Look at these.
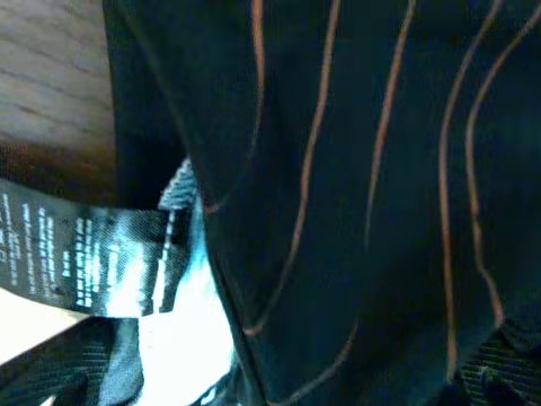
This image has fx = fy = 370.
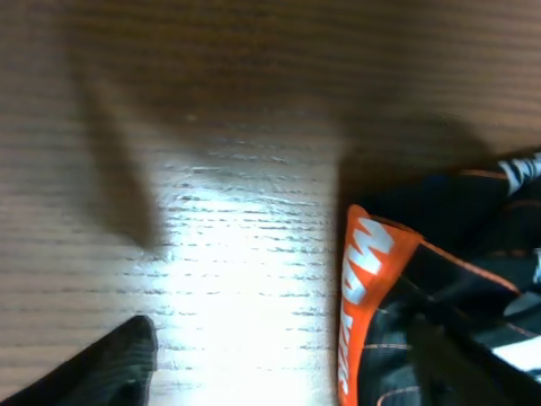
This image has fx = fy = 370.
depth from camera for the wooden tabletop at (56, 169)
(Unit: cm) 9.8
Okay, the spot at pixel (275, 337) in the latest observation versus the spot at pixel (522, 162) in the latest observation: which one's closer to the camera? spot at pixel (522, 162) in the latest observation
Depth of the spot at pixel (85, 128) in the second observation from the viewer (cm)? 9.5
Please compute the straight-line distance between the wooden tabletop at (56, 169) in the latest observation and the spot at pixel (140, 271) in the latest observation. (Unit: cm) 3.8
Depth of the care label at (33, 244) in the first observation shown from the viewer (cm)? 7.5
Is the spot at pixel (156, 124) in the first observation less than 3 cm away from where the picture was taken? nope
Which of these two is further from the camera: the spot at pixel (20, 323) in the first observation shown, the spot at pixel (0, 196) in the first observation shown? spot at pixel (20, 323) in the first observation shown
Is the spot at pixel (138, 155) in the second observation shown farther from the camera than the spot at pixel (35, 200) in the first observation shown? yep
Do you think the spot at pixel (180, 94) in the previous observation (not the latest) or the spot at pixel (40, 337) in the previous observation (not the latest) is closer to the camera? spot at pixel (180, 94) in the previous observation (not the latest)
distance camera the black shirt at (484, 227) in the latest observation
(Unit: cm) 9.8
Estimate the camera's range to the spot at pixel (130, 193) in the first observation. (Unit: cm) 7.5
